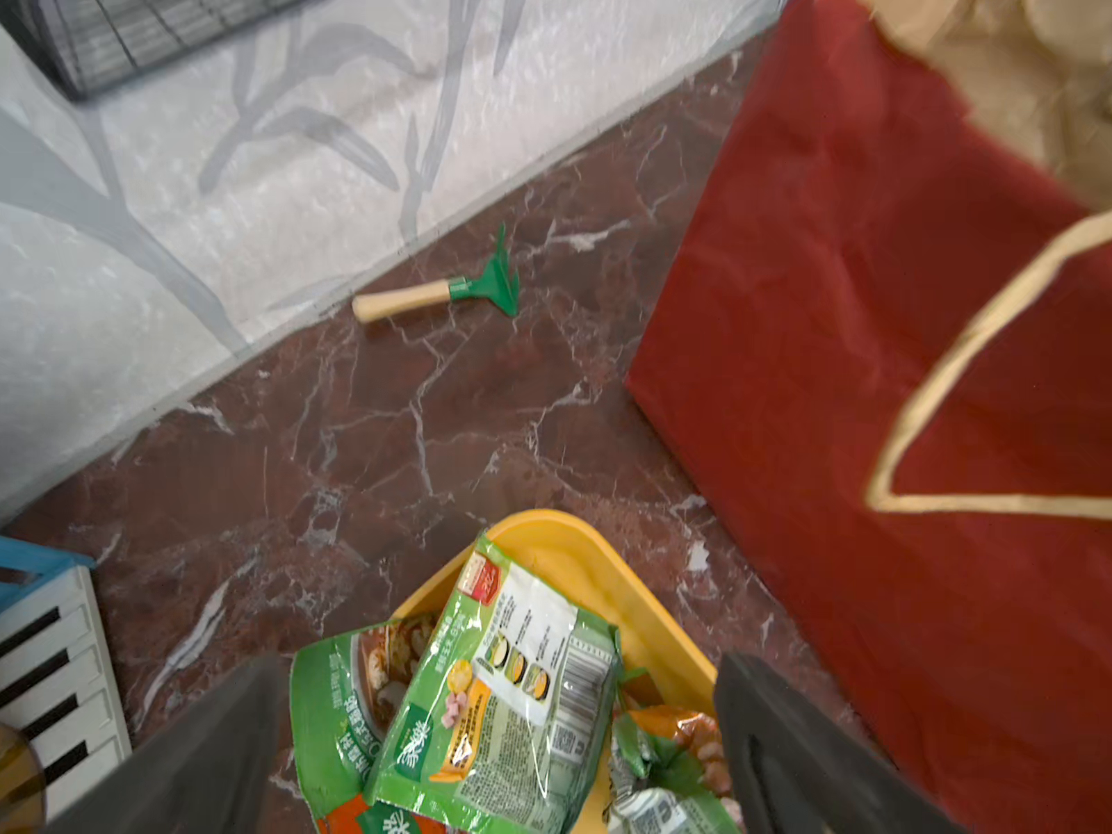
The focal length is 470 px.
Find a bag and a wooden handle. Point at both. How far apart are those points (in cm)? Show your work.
Bag: at (842, 361), depth ≈ 17.9 cm
Wooden handle: at (438, 292), depth ≈ 43.1 cm
Difference across the image ≈ 20.5 cm
Depth difference = 43.1 − 17.9 = 25.2 cm
Distance = √(difference across the image² + depth difference²) = √(20.5² + 25.2²) = 32.5 cm
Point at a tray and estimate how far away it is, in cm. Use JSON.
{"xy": [562, 542], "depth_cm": 30.7}
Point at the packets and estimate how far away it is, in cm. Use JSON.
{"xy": [483, 722], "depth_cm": 25.1}
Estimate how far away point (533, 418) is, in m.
0.390
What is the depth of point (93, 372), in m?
0.392
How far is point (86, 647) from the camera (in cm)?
32.6
